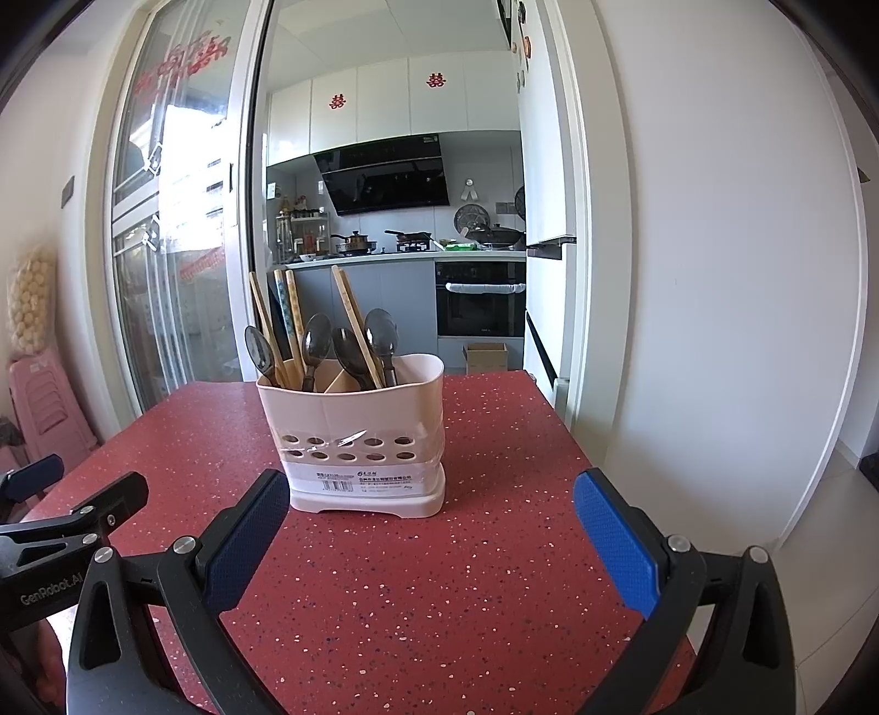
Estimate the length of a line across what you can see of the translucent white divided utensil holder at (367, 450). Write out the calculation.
Actual size ≈ 12.0 cm
Edges: (350, 376), (352, 509)
Size in pixels = √((352 − 350)² + (509 − 376)²) = 133 px
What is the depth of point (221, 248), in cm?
61.3
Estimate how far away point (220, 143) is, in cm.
50.1
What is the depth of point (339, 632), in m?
0.174
